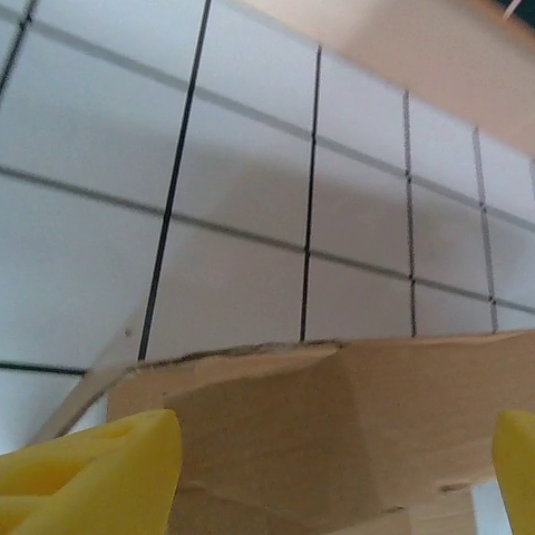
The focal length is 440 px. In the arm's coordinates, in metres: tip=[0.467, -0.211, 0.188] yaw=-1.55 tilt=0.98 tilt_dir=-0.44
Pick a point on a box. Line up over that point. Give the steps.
Box: pixel (327, 437)
Spot straight below the gripper: (262, 433)
Error right in the picture ≈ 0.018 m
Error up in the picture ≈ -0.001 m
Picture right, in the arm's axes = (cos(yaw), sin(yaw)) = (cos(-1.55), sin(-1.55)) = (0.021, -1.000)
Picture up, in the arm's axes = (-sin(yaw), cos(yaw)) = (1.000, 0.021)
Move = error right · picture right + error up · picture up = 0.018 · (0.021, -1.000) + (-0.001) · (1.000, 0.021) = (-0.001, -0.018) m
New position = tip + move = (0.467, -0.211) + (-0.001, -0.018) = (0.466, -0.229) m
Length of the move = √((-0.001)² + (-0.018)²) = 0.018 m
Lined up before the move (within 0.02 m)? 0.018 < 0.02, so yes
